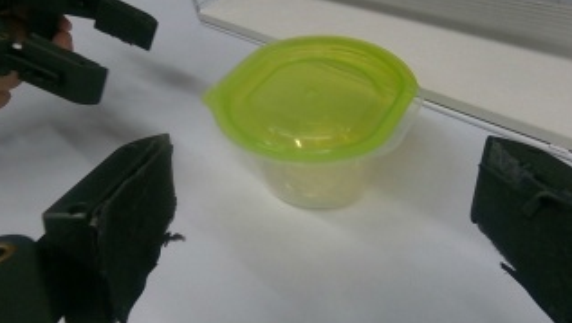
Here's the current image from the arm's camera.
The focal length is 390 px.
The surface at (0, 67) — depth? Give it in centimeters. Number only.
20.0

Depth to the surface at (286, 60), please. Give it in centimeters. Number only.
23.7

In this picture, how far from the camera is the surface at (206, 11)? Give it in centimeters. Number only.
39.0

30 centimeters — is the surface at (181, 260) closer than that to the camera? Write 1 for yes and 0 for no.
1

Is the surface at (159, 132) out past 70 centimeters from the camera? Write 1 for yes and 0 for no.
0

